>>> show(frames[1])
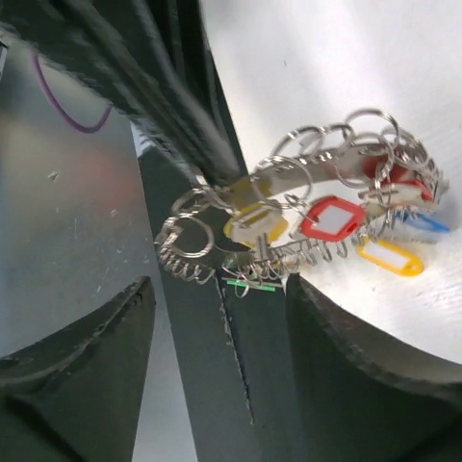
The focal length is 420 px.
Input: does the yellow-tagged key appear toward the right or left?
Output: Right.
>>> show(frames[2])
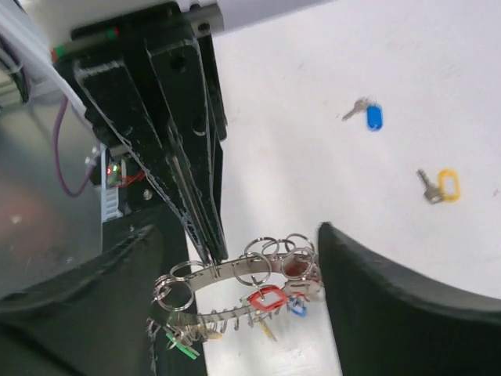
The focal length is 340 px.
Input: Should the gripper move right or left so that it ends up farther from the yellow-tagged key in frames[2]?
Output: Left.
